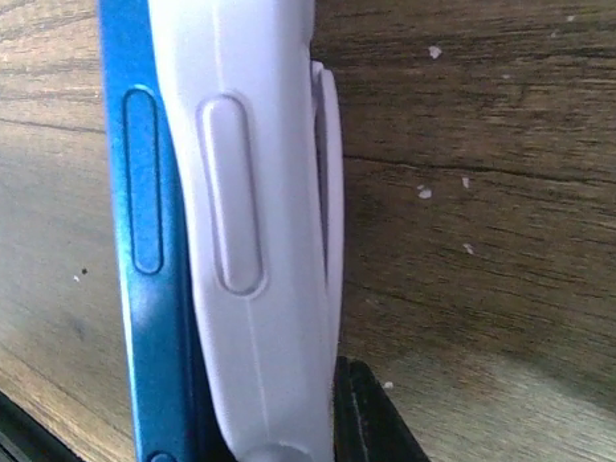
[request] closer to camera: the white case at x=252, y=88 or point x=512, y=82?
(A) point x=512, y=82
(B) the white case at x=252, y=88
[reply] B
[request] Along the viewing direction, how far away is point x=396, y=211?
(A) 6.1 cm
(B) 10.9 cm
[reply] B
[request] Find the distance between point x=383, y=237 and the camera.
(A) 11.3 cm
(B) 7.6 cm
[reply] A
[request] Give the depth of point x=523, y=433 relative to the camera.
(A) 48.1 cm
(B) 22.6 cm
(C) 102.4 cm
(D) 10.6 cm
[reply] D
